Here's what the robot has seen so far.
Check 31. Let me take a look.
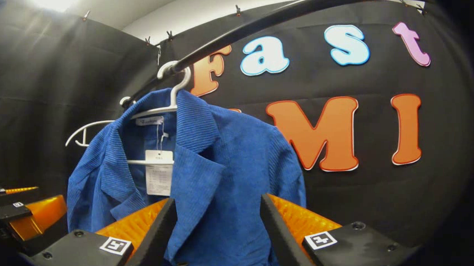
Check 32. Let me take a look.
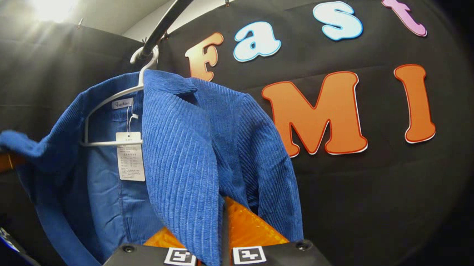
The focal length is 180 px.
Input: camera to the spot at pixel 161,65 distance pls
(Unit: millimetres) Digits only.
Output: 1090
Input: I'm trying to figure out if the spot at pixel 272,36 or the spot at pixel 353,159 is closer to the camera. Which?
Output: spot at pixel 353,159
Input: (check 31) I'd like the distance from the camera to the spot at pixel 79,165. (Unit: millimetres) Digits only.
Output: 221
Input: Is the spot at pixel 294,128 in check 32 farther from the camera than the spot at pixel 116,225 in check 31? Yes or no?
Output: yes
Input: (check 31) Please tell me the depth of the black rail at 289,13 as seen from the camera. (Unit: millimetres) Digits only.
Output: 131
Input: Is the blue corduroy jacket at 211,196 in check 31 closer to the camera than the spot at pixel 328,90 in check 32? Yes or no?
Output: yes
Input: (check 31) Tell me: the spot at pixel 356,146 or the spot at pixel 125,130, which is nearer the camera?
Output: spot at pixel 125,130
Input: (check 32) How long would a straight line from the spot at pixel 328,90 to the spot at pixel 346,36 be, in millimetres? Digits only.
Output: 271
